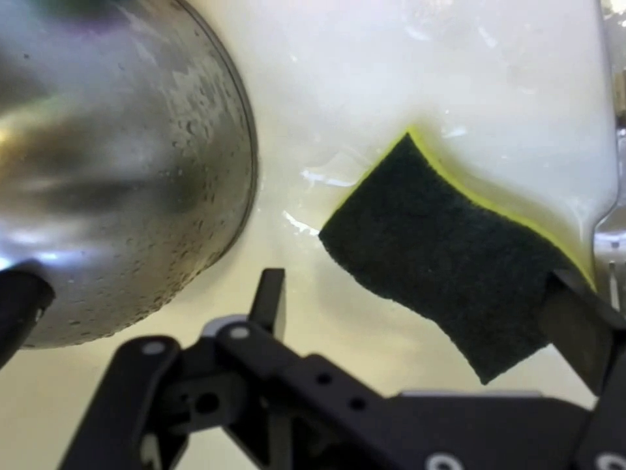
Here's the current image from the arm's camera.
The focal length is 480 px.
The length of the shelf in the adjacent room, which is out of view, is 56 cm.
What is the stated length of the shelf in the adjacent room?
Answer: 56 cm
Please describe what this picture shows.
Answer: The picture shows a black gripper above a wet, pale surface, with a dark-topped sponge with yellow edges on the right and a shiny, rounded metal vessel dotted with water droplets on the left.
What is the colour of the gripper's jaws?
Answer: The gripper's jaws are black.
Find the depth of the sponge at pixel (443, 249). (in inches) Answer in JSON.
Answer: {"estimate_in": 8.9}
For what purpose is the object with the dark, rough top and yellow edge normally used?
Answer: Scrubbing and cleaning dishes
